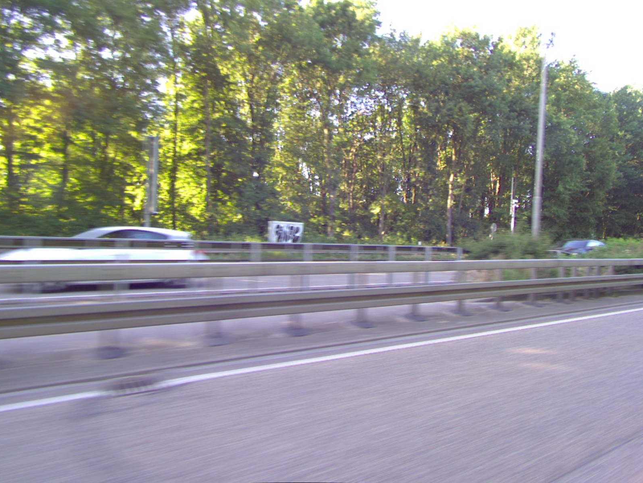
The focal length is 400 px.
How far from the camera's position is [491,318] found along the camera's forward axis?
792cm

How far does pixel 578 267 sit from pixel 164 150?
985 inches

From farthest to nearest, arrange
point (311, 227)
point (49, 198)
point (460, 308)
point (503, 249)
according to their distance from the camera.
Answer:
point (311, 227)
point (49, 198)
point (503, 249)
point (460, 308)

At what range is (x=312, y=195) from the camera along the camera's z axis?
36832mm

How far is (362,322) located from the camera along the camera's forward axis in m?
6.84

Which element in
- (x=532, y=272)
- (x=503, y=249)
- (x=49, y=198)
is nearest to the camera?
(x=532, y=272)

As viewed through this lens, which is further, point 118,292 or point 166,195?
point 166,195

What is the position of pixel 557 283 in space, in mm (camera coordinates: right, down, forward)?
(5700, 992, 9866)

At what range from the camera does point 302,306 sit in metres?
5.87

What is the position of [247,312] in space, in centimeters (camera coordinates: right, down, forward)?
(-101, 93, 531)

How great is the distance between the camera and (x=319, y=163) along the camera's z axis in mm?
33184

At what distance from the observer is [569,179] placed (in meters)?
40.4

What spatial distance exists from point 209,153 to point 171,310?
76.4 feet

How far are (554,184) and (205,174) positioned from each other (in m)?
34.5

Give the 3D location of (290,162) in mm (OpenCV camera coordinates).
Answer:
(-2875, -6899, 35954)

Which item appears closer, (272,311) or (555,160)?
(272,311)

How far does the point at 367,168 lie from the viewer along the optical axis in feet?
155

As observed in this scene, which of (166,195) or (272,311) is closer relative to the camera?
(272,311)

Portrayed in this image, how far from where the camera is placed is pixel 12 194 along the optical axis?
17990 mm

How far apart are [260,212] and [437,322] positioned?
794 inches

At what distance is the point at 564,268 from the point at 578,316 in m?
3.91

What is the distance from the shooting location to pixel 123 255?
8.77 meters

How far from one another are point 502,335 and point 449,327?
0.84m
